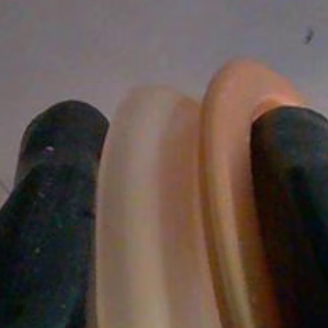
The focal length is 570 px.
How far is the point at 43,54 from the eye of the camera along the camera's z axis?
67.0 centimetres

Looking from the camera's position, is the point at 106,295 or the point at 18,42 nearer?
the point at 106,295

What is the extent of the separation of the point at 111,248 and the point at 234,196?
0.019m

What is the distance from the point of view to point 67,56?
667 mm

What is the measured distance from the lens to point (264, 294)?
0.227 ft

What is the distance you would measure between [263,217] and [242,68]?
0.035 meters

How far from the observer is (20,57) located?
0.674m

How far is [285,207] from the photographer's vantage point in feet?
0.231

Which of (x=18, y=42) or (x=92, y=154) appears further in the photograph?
(x=18, y=42)

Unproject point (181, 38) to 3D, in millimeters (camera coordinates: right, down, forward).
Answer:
(20, -147, 647)

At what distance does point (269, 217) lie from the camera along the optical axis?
0.074 meters

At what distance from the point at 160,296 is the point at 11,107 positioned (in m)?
0.652

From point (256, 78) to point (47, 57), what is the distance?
1.972 feet

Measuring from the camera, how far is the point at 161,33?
2.132 feet

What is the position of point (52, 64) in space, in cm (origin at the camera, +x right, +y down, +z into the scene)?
(-13.6, -12.1, 67.1)

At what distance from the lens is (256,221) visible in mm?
77

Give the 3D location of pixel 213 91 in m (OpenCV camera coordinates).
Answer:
(0.008, -0.012, 0.095)

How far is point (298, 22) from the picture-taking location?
0.627m

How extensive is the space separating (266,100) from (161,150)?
0.087 ft

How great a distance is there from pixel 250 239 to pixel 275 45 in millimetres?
590
